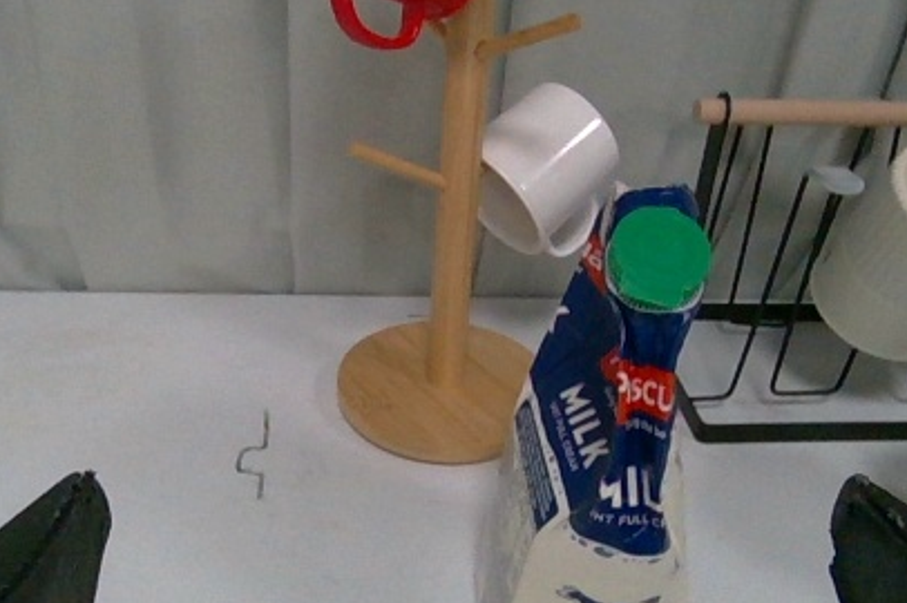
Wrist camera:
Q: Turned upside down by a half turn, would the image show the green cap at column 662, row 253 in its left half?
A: yes
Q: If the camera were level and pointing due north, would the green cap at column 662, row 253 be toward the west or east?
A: east
